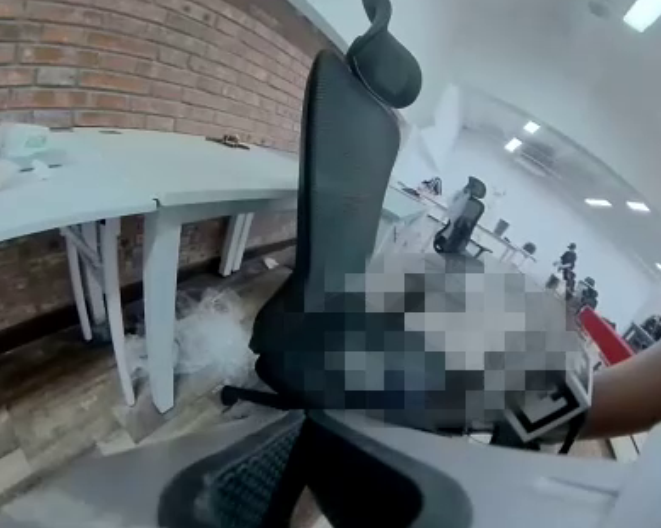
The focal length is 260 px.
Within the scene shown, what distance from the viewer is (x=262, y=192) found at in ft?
1.663

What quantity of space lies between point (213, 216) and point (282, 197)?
0.578 feet

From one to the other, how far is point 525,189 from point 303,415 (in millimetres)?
6155

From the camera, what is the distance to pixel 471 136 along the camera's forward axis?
16.249 feet

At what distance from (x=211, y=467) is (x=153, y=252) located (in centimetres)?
43.7

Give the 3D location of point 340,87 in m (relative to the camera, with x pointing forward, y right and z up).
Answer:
(0.367, 0.022, 0.278)

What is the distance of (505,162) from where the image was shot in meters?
4.695

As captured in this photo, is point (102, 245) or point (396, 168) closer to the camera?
point (102, 245)

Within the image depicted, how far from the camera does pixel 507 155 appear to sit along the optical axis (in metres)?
4.630

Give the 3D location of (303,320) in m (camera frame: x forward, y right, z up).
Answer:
(0.467, -0.050, -0.105)

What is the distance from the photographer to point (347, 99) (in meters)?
0.399

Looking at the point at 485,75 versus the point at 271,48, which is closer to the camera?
the point at 271,48

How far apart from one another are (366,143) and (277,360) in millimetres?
488

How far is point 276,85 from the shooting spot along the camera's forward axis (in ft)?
3.512

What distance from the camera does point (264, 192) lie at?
51.2cm

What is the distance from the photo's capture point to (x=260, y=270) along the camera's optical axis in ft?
5.315

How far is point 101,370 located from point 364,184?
1.037 meters

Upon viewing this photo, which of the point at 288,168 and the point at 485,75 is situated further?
the point at 485,75

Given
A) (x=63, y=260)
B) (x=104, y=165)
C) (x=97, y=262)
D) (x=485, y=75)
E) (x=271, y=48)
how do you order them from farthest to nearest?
(x=485, y=75)
(x=271, y=48)
(x=63, y=260)
(x=97, y=262)
(x=104, y=165)

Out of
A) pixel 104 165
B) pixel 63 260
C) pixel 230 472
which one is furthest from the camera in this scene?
pixel 63 260

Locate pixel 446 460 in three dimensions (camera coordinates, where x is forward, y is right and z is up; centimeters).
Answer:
(6.3, 3.7, -5.8)

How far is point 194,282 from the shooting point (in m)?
1.240

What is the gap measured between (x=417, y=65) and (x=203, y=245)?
3.829 feet
